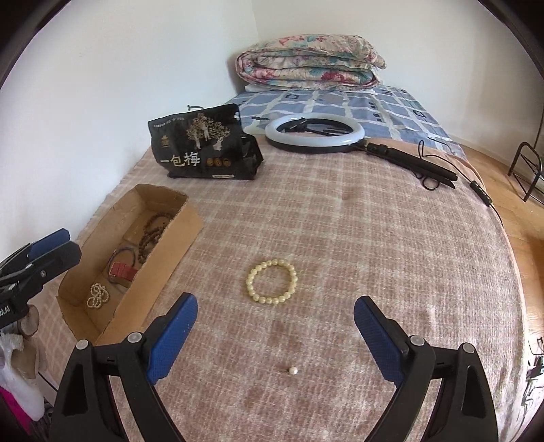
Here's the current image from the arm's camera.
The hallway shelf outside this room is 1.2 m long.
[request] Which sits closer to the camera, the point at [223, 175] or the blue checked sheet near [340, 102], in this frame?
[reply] point at [223, 175]
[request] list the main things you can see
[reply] cardboard box, beaded loop, loose bead, black pouch, ring light, folded bedding, gripper fingers
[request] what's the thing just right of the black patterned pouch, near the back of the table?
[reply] white ring-shaped light
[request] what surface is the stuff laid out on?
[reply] a light brownish-pink checked cloth
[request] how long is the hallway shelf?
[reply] The hallway shelf is 1.2 m long.
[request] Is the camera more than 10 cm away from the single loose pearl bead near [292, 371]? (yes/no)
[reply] yes
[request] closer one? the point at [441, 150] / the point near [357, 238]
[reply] point near [357, 238]
